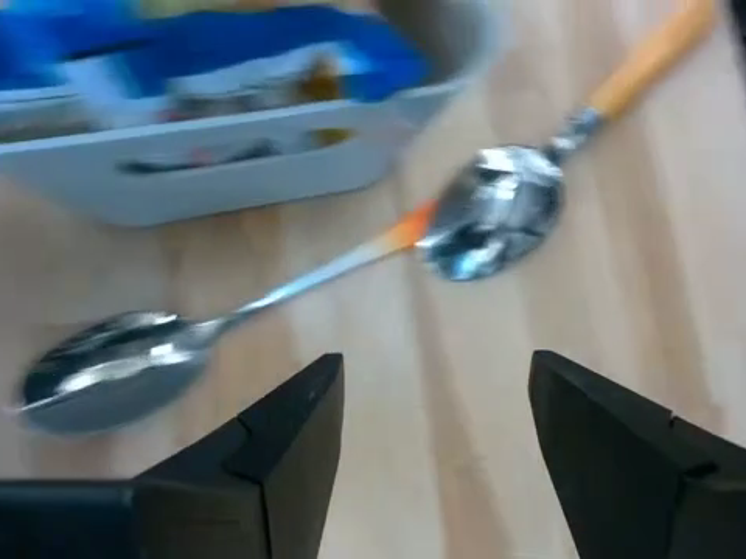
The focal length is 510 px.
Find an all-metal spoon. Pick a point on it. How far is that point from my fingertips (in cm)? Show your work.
Where the fingertips would meet: pixel (439, 372), depth: about 11.0 cm
All-metal spoon: pixel (125, 367), depth: about 14.7 cm
Ahead = object depth - fingertip depth = 14.7 - 11.0 = 3.7 cm
Right of the fingertips: about -8.9 cm
Down from the fingertips: about 0.5 cm
Straight-line distance = sqrt(ahead^2 + right^2 + down^2) = sqrt(3.7^2 + (-8.9)^2 + 0.5^2) = 9.7 cm
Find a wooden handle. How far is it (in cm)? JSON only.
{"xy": [687, 28], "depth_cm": 23.7}
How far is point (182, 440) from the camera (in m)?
0.166
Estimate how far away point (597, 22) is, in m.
0.232
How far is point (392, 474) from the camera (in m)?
0.179
